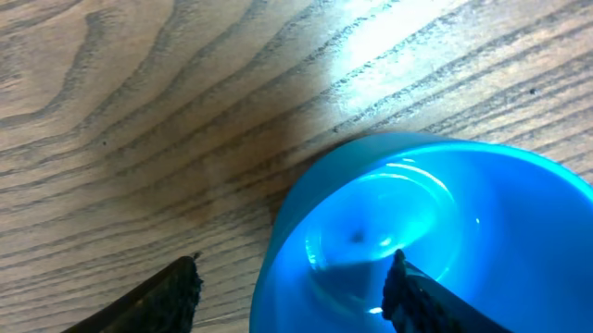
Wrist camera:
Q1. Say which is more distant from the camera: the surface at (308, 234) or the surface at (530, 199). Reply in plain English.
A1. I'd go with the surface at (308, 234).

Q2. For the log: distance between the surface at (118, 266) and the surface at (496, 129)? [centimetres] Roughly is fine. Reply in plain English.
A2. 15 cm

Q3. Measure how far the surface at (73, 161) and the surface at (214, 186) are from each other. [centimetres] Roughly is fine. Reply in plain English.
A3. Approximately 5 cm.

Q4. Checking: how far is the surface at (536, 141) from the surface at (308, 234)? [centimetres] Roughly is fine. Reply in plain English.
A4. Around 9 cm.

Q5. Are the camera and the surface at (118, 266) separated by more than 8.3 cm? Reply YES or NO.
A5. YES.

